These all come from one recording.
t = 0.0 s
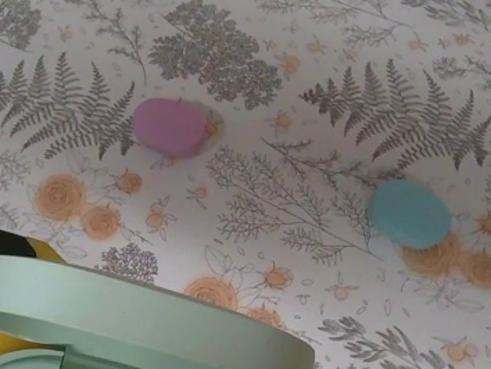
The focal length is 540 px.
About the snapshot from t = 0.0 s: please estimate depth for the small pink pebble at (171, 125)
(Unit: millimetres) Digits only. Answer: 427
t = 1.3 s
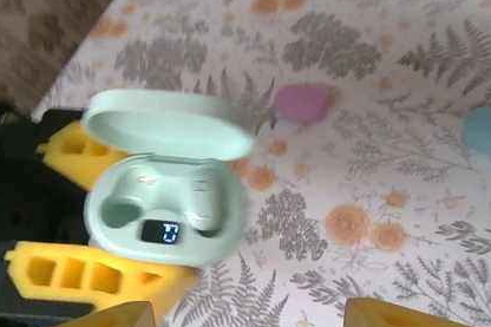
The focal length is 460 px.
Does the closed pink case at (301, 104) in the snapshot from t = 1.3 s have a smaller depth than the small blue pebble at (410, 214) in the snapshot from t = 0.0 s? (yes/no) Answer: No.
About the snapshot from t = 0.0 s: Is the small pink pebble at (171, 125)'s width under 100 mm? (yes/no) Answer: Yes.
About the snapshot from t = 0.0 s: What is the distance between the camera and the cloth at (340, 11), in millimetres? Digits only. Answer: 491
